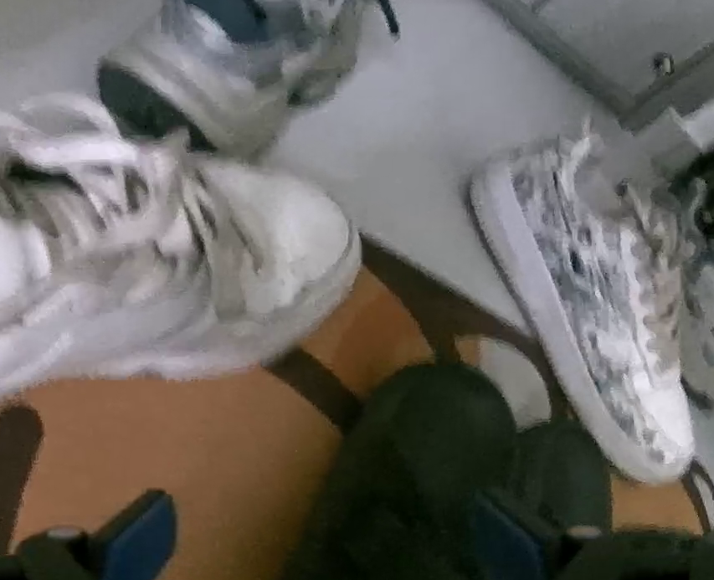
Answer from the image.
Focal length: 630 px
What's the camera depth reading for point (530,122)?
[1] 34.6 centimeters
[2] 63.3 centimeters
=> 2
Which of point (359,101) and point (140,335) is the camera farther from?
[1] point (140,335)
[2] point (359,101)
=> 2
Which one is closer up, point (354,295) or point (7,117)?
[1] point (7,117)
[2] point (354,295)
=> 1
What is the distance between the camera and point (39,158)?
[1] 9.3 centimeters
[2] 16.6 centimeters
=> 2
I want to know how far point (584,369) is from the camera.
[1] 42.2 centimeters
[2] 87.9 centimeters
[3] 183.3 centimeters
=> 1
